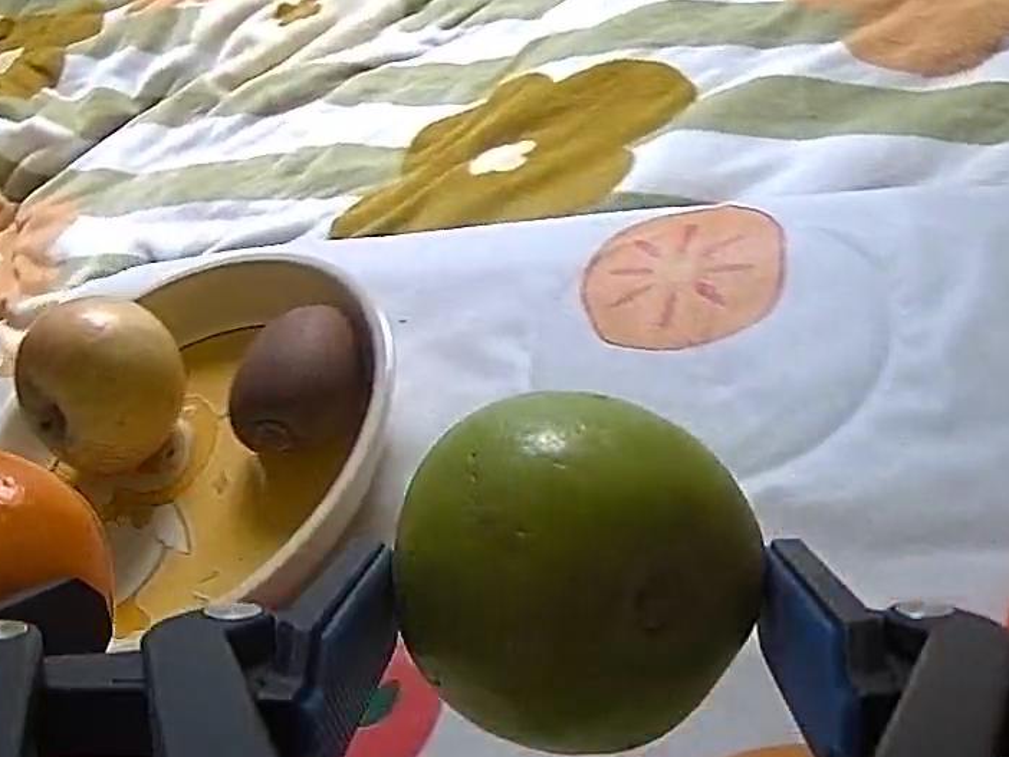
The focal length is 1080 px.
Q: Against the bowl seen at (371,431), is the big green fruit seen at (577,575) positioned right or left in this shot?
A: Right
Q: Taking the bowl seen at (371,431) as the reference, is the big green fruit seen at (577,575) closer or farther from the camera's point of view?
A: Closer
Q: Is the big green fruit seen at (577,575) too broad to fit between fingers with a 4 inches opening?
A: No
